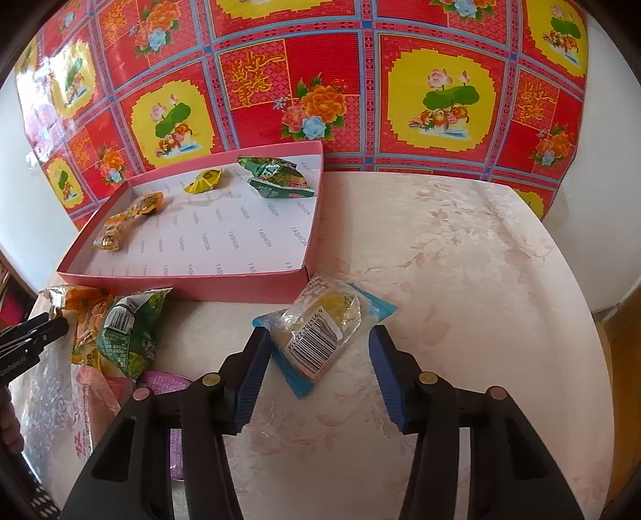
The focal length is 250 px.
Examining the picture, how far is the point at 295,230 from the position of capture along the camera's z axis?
18.5 centimetres

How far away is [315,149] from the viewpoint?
229 millimetres

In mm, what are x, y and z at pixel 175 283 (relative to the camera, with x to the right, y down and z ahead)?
(-88, 9, 129)

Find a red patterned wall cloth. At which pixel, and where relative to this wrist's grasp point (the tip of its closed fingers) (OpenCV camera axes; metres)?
(321, 80), offset (-0.001, -0.209, 0.049)

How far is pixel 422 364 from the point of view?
0.11m

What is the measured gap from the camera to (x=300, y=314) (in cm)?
12.1

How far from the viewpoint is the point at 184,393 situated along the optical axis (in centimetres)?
6.4

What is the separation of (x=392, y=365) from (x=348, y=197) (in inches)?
6.45

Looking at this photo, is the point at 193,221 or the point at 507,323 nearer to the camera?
the point at 507,323

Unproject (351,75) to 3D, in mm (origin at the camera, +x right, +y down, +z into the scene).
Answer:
(27, -175, 171)

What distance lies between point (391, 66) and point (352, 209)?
5.62 inches

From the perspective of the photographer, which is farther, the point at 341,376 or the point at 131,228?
the point at 131,228

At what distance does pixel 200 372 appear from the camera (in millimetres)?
119

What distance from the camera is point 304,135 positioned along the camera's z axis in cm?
22.4

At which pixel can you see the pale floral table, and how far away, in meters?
[461,280], 0.141 meters

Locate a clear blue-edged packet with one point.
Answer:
(325, 332)

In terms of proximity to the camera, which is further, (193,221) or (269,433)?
(193,221)

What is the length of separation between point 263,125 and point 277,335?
8.15 inches

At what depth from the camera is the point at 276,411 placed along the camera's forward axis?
0.10m

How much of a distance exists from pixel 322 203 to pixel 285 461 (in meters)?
0.19
